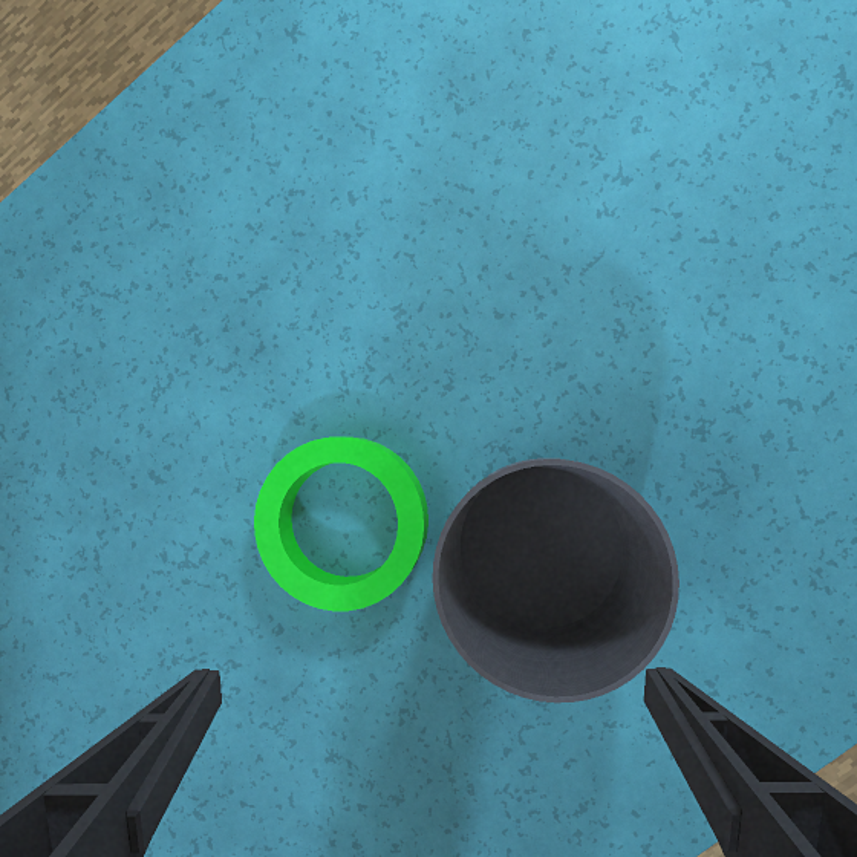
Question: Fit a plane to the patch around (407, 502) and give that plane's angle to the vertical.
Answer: Approx. 90°

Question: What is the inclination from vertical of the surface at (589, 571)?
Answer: Approx. 90°

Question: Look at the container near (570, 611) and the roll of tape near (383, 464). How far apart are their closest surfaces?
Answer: Approx. 1.7 centimeters

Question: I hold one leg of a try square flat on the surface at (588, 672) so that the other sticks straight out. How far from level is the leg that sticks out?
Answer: Approx. 1°

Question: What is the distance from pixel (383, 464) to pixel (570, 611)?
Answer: Approx. 14.9 centimeters

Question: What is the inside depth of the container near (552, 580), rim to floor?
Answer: Approx. 9.2 centimeters

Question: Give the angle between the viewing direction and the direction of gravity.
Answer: Approx. 7°

